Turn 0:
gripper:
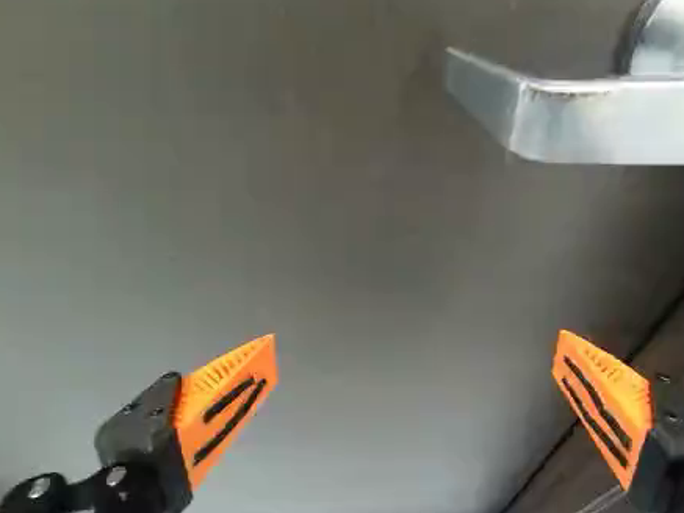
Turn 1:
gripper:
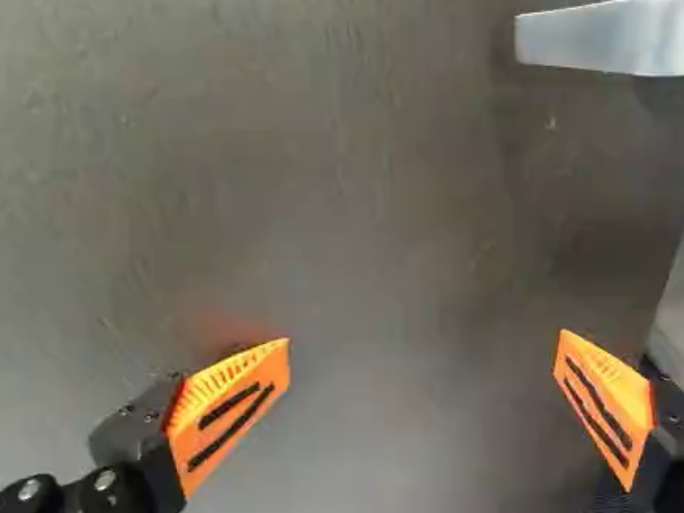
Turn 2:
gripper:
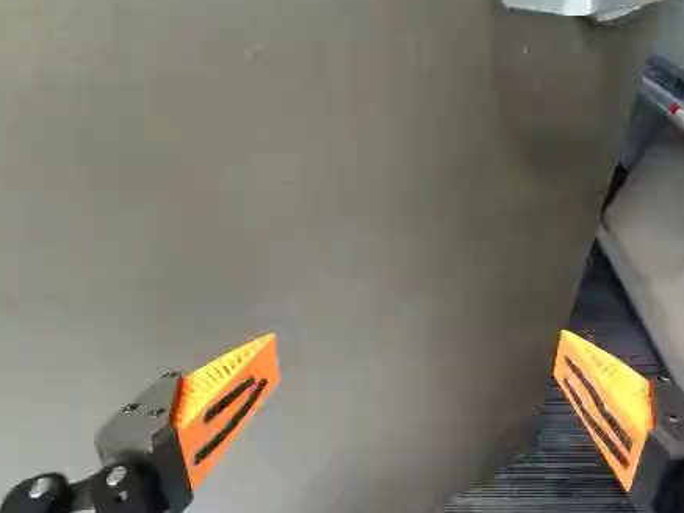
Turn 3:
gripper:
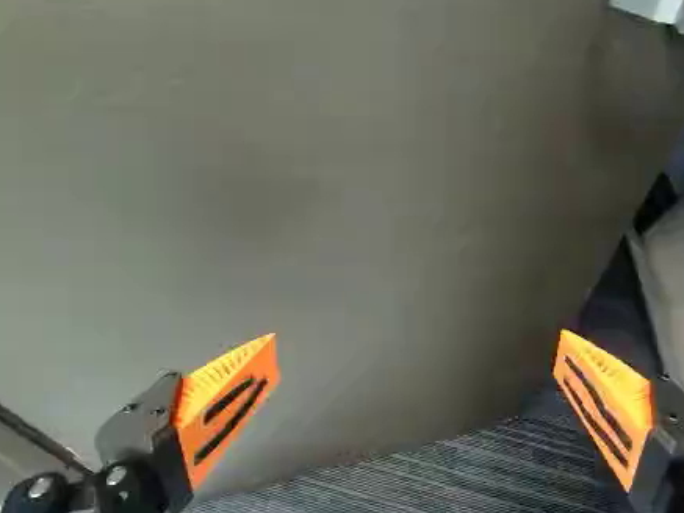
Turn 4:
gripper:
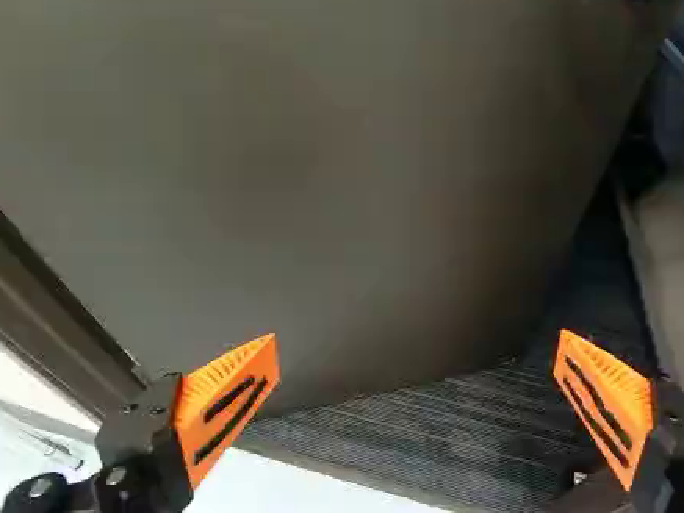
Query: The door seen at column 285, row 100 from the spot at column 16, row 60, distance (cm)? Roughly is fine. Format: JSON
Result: {"estimate_cm": 26}
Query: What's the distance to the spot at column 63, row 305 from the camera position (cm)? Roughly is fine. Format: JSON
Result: {"estimate_cm": 65}
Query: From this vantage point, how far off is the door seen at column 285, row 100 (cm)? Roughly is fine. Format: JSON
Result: {"estimate_cm": 47}
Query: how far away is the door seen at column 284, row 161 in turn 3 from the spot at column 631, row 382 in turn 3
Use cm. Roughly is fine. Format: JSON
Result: {"estimate_cm": 32}
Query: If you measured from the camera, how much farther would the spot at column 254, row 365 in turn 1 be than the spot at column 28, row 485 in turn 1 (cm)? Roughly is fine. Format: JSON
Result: {"estimate_cm": 5}
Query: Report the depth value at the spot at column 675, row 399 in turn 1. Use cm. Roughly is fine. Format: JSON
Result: {"estimate_cm": 10}
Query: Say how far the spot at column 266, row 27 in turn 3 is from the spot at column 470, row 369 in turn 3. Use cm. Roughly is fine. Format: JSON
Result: {"estimate_cm": 65}
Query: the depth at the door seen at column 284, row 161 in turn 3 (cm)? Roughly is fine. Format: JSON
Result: {"estimate_cm": 37}
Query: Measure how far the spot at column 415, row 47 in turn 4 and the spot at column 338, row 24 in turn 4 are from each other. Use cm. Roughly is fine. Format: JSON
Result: {"estimate_cm": 9}
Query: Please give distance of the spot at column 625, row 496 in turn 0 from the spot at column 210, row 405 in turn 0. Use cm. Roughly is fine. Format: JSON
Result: {"estimate_cm": 38}
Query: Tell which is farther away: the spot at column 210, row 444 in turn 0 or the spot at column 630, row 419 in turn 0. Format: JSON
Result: {"estimate": "spot at column 210, row 444 in turn 0"}
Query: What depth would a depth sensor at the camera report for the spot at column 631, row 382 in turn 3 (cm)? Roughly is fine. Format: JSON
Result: {"estimate_cm": 12}
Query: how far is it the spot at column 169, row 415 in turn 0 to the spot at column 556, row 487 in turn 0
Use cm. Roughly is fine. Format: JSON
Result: {"estimate_cm": 51}
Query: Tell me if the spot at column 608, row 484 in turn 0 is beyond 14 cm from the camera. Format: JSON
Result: {"estimate": true}
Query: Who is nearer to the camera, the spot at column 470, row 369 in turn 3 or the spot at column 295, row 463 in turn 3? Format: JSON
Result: {"estimate": "spot at column 470, row 369 in turn 3"}
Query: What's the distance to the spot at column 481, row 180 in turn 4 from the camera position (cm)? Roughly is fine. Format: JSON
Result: {"estimate_cm": 59}
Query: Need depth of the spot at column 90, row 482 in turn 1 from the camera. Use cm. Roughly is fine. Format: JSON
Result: {"estimate_cm": 11}
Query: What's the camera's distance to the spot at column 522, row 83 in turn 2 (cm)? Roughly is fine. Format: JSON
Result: {"estimate_cm": 28}
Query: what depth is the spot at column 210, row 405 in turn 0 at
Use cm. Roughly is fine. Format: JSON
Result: {"estimate_cm": 14}
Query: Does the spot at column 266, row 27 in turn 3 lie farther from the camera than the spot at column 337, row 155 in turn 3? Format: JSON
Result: {"estimate": false}
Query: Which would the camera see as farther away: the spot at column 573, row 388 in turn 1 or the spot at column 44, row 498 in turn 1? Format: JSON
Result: {"estimate": "spot at column 573, row 388 in turn 1"}
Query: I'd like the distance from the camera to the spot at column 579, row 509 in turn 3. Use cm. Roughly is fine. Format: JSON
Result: {"estimate_cm": 80}
